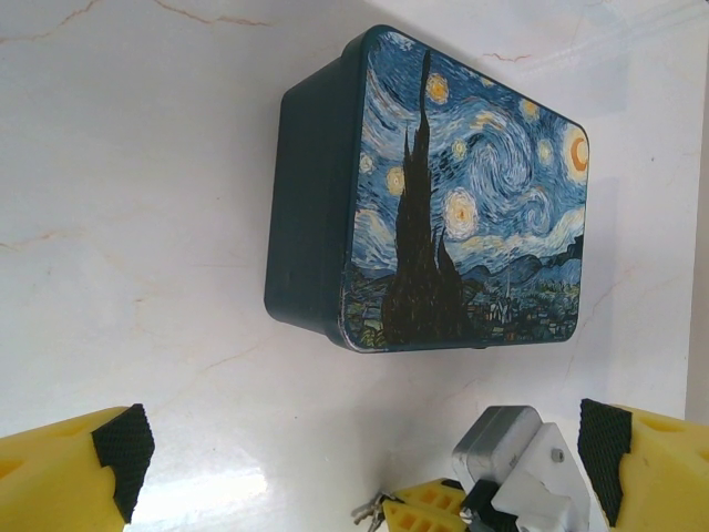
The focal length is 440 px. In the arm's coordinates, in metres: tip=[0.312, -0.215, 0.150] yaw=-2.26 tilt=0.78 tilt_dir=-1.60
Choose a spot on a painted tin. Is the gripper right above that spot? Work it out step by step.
Painted tin: at (465, 200)
Spot straight below the gripper: (184, 343)
Error right in the picture ≈ 0.103 m
Error up in the picture ≈ 0.064 m
Picture right, in the arm's axes = (cos(yaw), sin(yaw)) = (cos(-2.26), sin(-2.26)) = (-0.636, -0.772)
Picture up, in the arm's axes = (-sin(yaw), cos(yaw)) = (0.772, -0.636)
Move = error right · picture right + error up · picture up = 0.103 · (-0.636, -0.772) + 0.064 · (0.772, -0.636) = (-0.016, -0.120) m
New position = tip + move = (0.312, -0.215) + (-0.016, -0.120) = (0.296, -0.335) m
Length of the move = √((-0.016)² + (-0.120)²) = 0.121 m
Lined up (within 0.02 m)? 0.121 ≥ 0.02, so no
